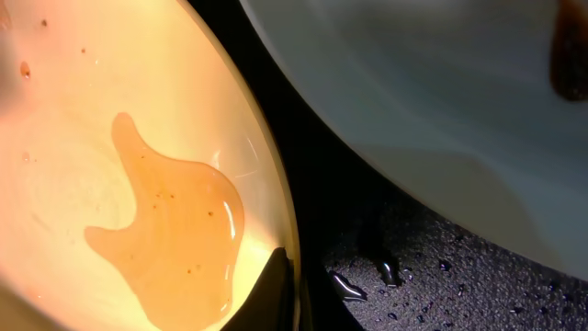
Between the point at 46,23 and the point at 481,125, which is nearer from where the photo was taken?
the point at 481,125

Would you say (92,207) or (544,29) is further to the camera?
(92,207)

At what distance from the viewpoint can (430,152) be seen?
0.062 meters

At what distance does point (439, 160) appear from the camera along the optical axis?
0.202ft

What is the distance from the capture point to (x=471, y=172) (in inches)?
2.37

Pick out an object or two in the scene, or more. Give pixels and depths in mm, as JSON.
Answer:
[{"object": "thin brownish puddle", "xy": [175, 221], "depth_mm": 99}]

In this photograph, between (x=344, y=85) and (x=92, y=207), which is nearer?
(x=344, y=85)

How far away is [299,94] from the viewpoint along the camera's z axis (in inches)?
3.13

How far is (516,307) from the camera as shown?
83mm

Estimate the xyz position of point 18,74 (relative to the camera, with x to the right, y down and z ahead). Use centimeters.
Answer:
(-9.2, -3.0, 10.0)

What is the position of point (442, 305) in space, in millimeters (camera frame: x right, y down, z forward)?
(46, 43, 89)

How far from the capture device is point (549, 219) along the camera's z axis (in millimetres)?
58

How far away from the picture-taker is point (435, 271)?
87mm

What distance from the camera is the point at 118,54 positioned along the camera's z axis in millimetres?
88

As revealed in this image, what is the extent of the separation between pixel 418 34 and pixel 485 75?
16 millimetres

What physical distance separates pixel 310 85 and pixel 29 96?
0.100m

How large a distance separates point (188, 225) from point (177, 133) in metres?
0.030

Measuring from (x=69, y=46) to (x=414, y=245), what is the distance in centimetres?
12.1
